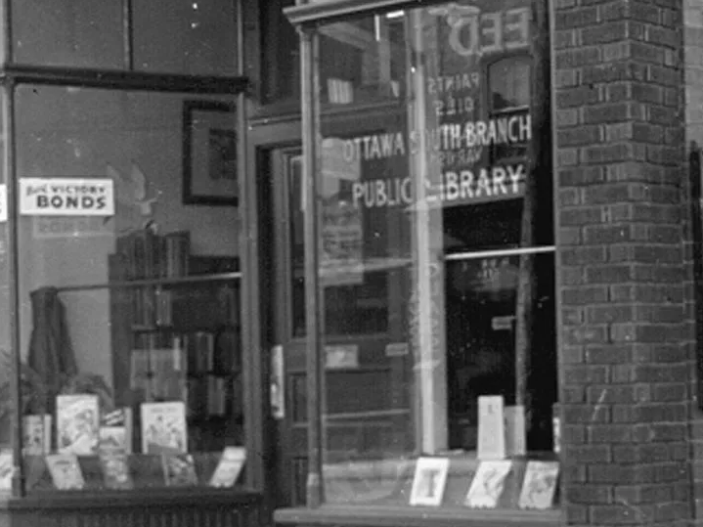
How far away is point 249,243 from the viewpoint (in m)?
11.9

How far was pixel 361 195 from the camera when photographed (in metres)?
10.0

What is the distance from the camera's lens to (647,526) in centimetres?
871

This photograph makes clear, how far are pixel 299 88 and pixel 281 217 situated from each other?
0.74m

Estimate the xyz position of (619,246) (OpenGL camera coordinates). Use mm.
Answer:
(1130, 68, -8797)

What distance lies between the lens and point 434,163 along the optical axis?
9.80 metres

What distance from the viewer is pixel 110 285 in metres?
11.9

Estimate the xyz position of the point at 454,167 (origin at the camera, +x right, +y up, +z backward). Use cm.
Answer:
(48, 45, -973)

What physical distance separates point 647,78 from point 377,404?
2108mm

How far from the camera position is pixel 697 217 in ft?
29.8

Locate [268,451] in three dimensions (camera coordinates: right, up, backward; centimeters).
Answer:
(-48, -107, -1180)

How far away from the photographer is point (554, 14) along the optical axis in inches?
355

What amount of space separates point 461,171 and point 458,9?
0.74 metres

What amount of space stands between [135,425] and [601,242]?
3.96 m

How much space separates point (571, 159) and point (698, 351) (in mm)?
1006

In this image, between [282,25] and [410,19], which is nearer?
[410,19]

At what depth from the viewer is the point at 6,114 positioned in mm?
11585

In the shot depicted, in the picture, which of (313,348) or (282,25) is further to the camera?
(282,25)

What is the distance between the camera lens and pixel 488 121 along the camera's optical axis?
31.4 feet

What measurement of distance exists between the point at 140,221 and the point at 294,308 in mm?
1107
